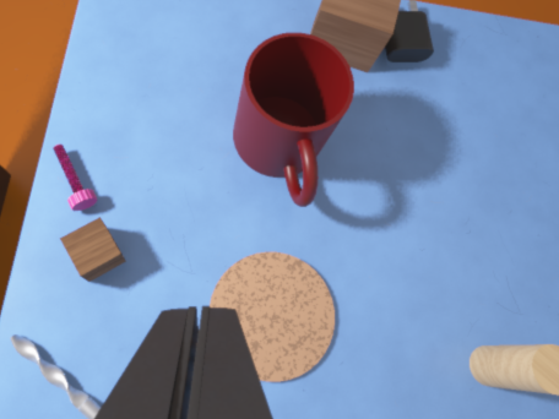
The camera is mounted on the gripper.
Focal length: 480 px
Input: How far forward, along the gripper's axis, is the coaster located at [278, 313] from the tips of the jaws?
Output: Roughly 20.5 cm.
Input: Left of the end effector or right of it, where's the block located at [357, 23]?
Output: The block located at [357, 23]? right.
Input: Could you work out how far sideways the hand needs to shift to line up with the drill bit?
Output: I'd say 11.3 cm to the left.
